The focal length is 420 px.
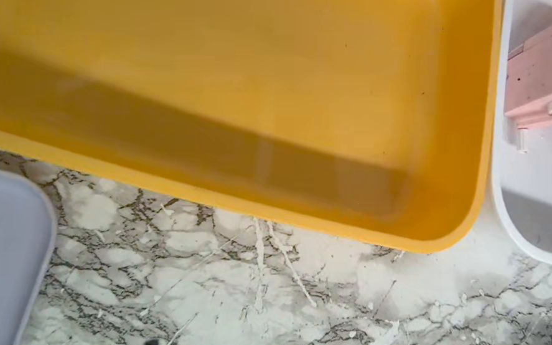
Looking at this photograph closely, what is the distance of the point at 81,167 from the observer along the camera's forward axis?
222 mm

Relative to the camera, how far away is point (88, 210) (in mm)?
287

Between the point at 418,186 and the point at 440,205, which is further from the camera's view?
the point at 418,186

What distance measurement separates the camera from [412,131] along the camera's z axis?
338 mm

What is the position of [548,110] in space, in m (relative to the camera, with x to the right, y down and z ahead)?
(0.231, -0.049, 0.315)

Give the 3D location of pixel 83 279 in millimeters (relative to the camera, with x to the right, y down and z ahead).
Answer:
(-112, 59, 283)

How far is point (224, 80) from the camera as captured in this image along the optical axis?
31.2 centimetres

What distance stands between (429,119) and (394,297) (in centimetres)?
14.0

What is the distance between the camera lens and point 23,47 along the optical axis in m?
0.29

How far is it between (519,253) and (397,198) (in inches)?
4.96

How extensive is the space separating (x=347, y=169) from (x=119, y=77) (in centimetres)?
17.3

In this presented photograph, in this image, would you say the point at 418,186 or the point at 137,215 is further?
the point at 418,186

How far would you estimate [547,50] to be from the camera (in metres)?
0.31

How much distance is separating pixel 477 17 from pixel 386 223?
17.2 cm

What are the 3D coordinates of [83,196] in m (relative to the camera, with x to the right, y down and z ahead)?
(-0.116, 0.012, 0.288)

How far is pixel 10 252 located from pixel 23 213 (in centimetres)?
2.1

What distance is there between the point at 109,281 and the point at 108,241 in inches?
0.88

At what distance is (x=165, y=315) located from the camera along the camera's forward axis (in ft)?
0.95

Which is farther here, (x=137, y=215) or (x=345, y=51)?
(x=345, y=51)

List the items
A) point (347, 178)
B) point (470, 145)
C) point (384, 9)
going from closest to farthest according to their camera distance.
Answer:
point (470, 145), point (347, 178), point (384, 9)

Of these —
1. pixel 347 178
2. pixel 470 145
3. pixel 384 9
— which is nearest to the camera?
pixel 470 145

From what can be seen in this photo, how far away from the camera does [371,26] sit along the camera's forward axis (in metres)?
0.34

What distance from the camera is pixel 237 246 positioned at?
302 mm
